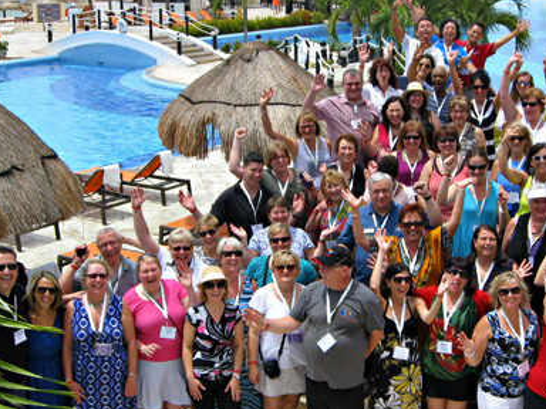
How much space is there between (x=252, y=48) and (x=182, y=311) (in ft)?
21.4

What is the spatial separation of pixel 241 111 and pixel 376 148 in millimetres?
3739

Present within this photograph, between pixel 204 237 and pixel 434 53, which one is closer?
pixel 204 237

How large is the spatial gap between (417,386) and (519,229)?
1.39 m

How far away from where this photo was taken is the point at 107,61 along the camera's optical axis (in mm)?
29691

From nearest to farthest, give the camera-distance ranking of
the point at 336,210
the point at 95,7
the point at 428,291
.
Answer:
the point at 428,291 → the point at 336,210 → the point at 95,7

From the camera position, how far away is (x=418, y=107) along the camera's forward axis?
7833 millimetres

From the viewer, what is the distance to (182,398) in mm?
6074

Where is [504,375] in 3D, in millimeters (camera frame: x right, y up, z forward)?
(1526, -1135, 5385)

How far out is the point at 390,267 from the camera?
5.60 meters

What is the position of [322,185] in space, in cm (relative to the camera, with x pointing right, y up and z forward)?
(39, 15, 664)

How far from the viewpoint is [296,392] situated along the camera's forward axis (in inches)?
235

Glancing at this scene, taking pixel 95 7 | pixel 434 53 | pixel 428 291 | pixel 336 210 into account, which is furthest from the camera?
pixel 95 7

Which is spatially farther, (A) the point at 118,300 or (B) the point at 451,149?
(B) the point at 451,149

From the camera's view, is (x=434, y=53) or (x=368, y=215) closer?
(x=368, y=215)

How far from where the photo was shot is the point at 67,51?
29.7 meters

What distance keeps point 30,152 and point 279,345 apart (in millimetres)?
3700

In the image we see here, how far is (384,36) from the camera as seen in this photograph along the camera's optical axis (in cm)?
2318

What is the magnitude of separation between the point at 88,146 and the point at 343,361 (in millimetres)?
15277

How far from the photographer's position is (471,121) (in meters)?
8.24

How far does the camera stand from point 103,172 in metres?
12.0

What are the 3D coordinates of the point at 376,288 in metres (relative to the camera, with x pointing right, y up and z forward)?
(0.71, -0.58, 5.68)

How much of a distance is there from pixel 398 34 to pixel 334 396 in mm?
6404
